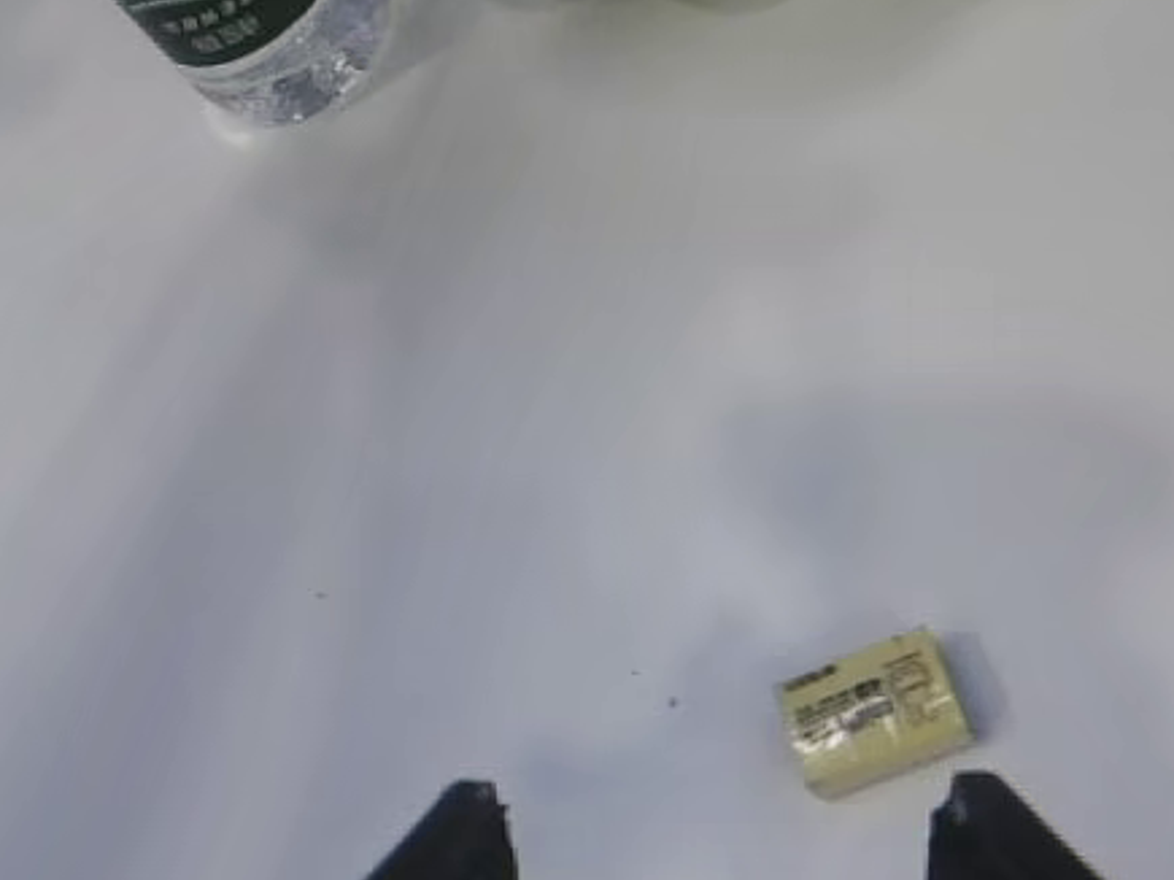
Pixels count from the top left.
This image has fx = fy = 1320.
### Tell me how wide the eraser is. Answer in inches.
I'd estimate 1.3 inches.

